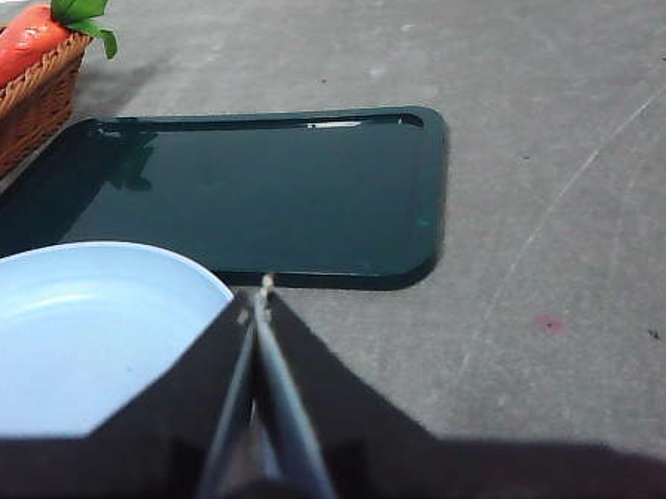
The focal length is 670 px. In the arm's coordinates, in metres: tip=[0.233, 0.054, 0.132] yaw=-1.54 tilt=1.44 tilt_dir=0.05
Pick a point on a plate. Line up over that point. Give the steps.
Plate: pixel (40, 340)
Where the gripper would land: below the image
Gap right in the image ≈ -0.112 m
Gap up in the image ≈ 0.136 m
Image right, in the arm's axes = (cos(yaw), sin(yaw)) = (cos(-1.54), sin(-1.54)) = (0.031, -1.000)
Image up, in the arm's axes = (-sin(yaw), cos(yaw)) = (1.000, 0.031)
Move = gap right * image right + gap up * image up = -0.112 * (0.031, -1.000) + 0.136 * (1.000, 0.031) = (0.133, 0.116) m
New position = tip + move = (0.233, 0.054) + (0.133, 0.116) = (0.366, 0.170) m
Distance to move = sqrt(0.133^2 + 0.116^2) = 0.176 m
Lined up before moving (within 0.02 m)? 0.176 >= 0.02, so no
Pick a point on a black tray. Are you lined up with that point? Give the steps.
Black tray: pixel (321, 199)
Where the gripper would land: below the image
Gap right in the image ≈ 0.022 m
Gap up in the image ≈ 0.216 m
Image right, in the arm's axes = (cos(yaw), sin(yaw)) = (cos(-1.54), sin(-1.54)) = (0.031, -1.000)
Image up, in the arm's axes = (-sin(yaw), cos(yaw)) = (1.000, 0.031)
Move = gap right * image right + gap up * image up = 0.022 * (0.031, -1.000) + 0.216 * (1.000, 0.031) = (0.217, -0.015) m
New position = tip + move = (0.233, 0.054) + (0.217, -0.015) = (0.450, 0.039) m
Distance to move = sqrt(0.217^2 + (-0.015)^2) = 0.218 m
Lined up (within 0.02 m)? 0.218 >= 0.02, so no
